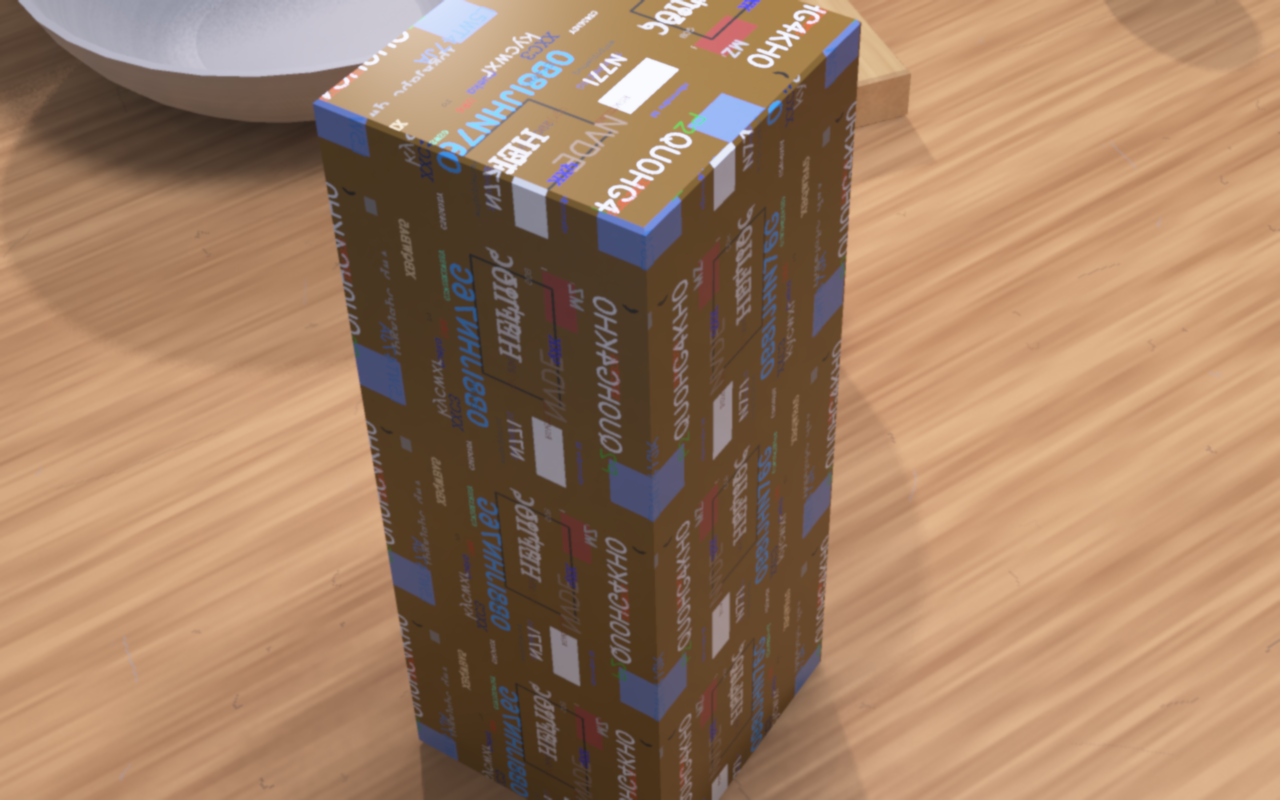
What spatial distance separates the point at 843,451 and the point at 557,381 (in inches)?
7.73

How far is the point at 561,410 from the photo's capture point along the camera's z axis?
35.5 cm

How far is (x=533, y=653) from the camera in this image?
1.355 feet

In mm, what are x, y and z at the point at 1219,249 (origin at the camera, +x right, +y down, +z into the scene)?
(172, -45, 590)

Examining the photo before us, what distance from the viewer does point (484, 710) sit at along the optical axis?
0.441m

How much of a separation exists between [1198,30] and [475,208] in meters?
0.412

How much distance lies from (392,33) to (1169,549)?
0.320 m

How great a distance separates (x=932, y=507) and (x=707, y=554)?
143 mm

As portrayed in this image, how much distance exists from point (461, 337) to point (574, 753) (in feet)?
0.373

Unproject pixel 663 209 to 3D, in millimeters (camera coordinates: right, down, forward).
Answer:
(4, -30, 317)

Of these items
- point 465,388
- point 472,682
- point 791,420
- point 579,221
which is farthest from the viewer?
point 472,682

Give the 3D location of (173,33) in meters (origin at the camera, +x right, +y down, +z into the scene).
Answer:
(-0.158, -0.124, 0.676)

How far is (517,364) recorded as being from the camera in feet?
1.162

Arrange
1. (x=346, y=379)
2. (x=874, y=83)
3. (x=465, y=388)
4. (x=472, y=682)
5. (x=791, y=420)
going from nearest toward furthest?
(x=465, y=388) < (x=791, y=420) < (x=472, y=682) < (x=346, y=379) < (x=874, y=83)

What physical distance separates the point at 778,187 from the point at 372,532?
0.203 metres

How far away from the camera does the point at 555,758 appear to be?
435 mm

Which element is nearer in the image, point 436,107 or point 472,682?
point 436,107

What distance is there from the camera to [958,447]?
0.534 metres

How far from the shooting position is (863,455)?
20.96 inches

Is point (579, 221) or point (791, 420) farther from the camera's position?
point (791, 420)

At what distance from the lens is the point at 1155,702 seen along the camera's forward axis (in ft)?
1.547

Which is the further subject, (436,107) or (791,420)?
(791,420)

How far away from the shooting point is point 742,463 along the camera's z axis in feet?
1.270
